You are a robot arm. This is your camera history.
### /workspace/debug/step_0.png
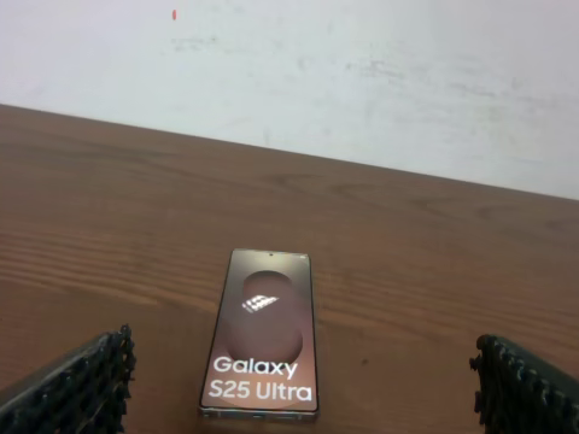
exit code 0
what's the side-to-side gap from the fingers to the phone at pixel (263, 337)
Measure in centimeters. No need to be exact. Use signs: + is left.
4

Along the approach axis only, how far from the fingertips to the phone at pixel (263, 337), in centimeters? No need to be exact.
15

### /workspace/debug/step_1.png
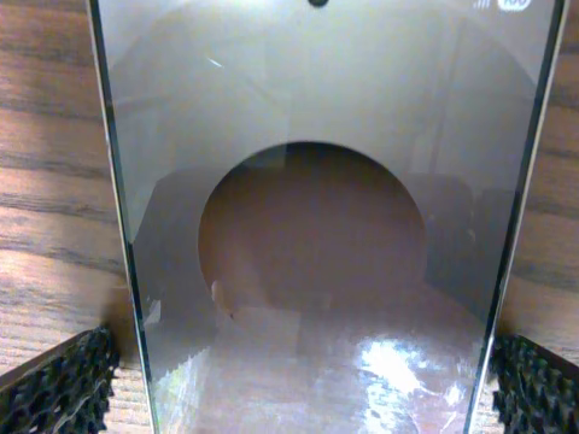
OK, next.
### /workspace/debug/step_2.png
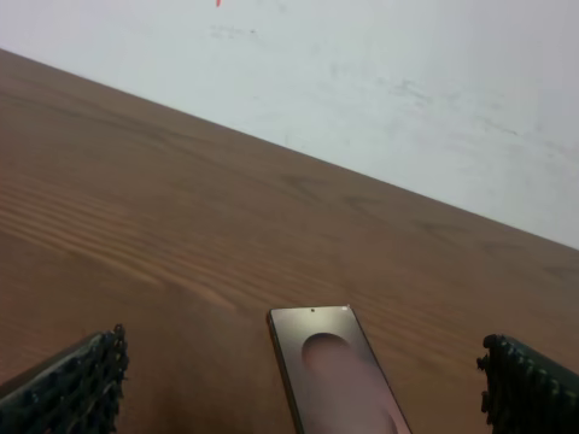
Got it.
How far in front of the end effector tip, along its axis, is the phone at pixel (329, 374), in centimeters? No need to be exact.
13

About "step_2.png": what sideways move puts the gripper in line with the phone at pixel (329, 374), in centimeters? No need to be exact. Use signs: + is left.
-1

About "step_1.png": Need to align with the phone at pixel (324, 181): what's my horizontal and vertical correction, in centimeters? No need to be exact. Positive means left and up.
[0, 4]

